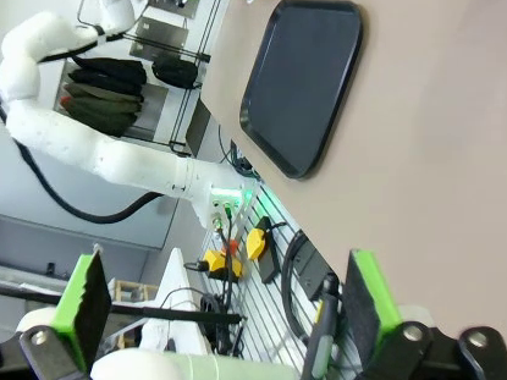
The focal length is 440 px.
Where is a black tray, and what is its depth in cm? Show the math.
Location: (306, 59)
Edge pixels: (273, 160), (326, 0)
Apparent span = √((326 − 273)² + (160 − 0)²) = 169 px
Physical span ≈ 26.3 cm
Distance = focal length × physical span ÷ apparent span = 440 × 26.3 ÷ 169 = 68.5 cm
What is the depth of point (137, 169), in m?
1.05
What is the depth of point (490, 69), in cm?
33.6
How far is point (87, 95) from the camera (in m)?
3.92
